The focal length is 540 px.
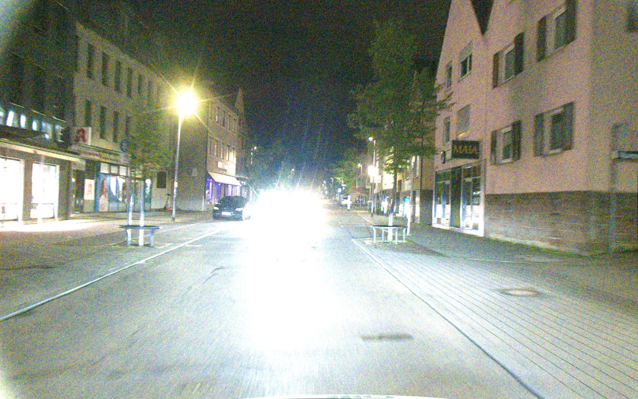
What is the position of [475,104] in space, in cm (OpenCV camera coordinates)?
(659, -383, 2348)

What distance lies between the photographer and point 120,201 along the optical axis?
34.7 metres

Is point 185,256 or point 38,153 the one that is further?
point 38,153

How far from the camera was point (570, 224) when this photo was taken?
1469cm

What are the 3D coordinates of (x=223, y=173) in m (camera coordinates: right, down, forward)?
(-9.30, -2.02, 49.51)

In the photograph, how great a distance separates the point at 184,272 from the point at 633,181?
11427 mm

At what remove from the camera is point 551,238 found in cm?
1583

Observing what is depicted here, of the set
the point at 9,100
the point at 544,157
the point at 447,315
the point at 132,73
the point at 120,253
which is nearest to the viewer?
the point at 447,315

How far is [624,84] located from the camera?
1396 centimetres

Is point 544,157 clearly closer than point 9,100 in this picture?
Yes

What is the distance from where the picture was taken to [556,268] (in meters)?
11.7

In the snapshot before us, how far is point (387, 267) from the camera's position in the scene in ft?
40.4

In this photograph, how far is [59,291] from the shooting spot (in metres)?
8.45

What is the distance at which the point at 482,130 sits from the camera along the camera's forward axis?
22390mm

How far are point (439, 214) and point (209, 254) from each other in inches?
694

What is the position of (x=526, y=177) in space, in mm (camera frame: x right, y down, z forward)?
(6717, -614, 17842)

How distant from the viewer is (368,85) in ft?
57.1

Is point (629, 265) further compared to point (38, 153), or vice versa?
point (38, 153)

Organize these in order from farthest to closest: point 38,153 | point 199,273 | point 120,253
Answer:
point 38,153 > point 120,253 > point 199,273

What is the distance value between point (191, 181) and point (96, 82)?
562 inches

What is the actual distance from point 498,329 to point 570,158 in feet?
33.1

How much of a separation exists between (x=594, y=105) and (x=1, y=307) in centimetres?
1368

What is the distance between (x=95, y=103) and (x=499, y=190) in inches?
891
